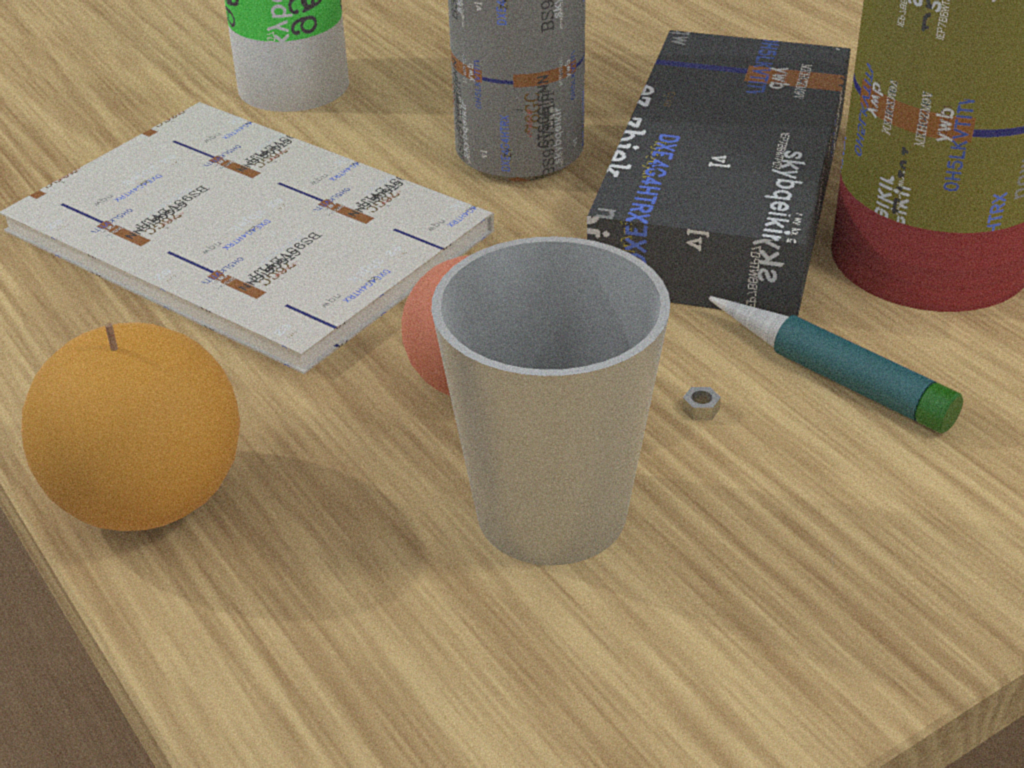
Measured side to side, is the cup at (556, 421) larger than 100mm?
No.

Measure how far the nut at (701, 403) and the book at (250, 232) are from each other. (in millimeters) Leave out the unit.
225

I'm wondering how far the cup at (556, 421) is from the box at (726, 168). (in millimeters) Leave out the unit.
227

